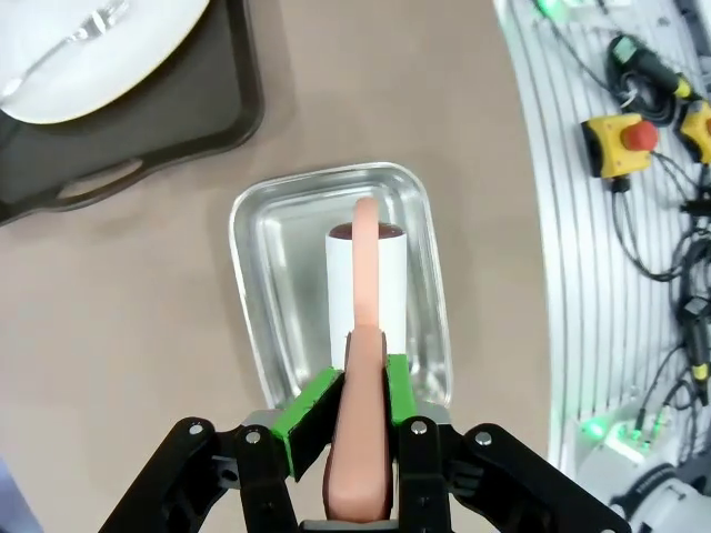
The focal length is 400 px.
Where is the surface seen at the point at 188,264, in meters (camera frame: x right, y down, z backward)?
(-0.128, -0.006, -0.293)

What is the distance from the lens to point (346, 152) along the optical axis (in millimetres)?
297

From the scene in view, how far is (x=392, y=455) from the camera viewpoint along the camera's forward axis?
0.109 metres

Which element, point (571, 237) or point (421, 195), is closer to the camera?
point (421, 195)

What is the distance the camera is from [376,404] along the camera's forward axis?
0.406ft

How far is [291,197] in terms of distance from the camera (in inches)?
10.39

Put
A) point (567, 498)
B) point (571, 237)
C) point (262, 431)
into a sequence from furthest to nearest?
point (571, 237) > point (262, 431) > point (567, 498)

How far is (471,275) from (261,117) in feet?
0.667

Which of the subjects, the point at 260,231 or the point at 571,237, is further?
the point at 571,237

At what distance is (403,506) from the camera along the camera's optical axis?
0.245 ft

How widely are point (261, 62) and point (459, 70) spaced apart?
0.527 ft

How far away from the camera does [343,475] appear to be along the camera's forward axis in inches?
3.84

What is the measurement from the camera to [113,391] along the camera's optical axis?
0.976 ft

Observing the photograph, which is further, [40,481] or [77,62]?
[40,481]

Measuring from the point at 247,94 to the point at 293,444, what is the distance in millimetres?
255

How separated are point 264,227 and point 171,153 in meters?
0.095

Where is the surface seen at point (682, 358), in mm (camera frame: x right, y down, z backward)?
(585, 152, -537)

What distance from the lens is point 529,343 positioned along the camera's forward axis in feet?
1.102

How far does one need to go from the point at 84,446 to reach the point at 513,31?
0.694m

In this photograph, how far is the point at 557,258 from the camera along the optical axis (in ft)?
1.594

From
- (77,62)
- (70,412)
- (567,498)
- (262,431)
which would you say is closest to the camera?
(567,498)

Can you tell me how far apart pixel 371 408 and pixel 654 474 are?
56.7cm

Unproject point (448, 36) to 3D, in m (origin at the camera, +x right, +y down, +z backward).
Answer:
(0.079, -0.200, -0.294)
